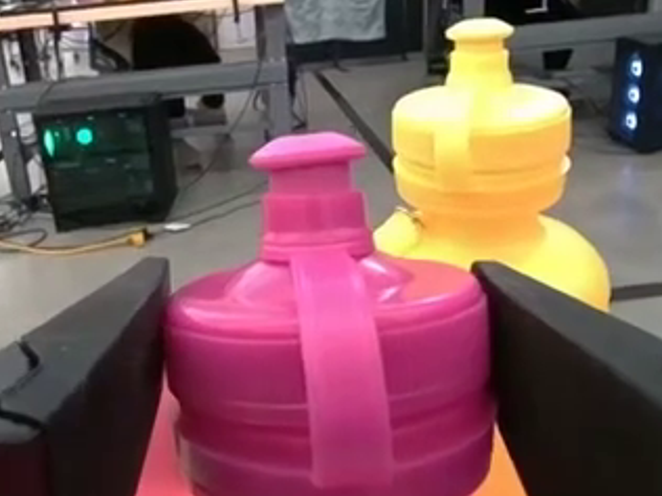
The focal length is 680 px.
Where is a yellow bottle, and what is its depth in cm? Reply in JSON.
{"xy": [480, 128], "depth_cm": 17.2}
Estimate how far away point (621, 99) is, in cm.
322.1
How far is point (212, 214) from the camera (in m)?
2.81
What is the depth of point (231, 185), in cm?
308.8
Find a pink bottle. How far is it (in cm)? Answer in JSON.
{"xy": [327, 337], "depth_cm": 8.0}
